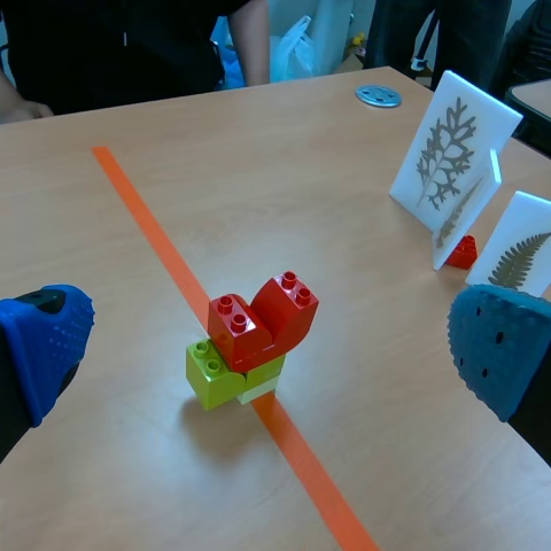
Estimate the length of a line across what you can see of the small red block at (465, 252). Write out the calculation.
Real span ≈ 3.3 cm
Edges: (456, 267), (474, 241)
Span in pixels = √((474 − 456)² + (267 − 241)²) = 32 px
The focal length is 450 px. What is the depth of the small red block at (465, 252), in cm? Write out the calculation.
Depth = focal length × real span ÷ span in pixels = 450 × 3.3 ÷ 32 = 46.4 cm
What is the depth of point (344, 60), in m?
2.056
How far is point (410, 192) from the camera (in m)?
0.513
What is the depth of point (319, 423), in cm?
33.0
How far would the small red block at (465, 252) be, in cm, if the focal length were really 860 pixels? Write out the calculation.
Depth = focal length × real span ÷ span in pixels = 860 × 3.3 ÷ 32 = 88.7 cm
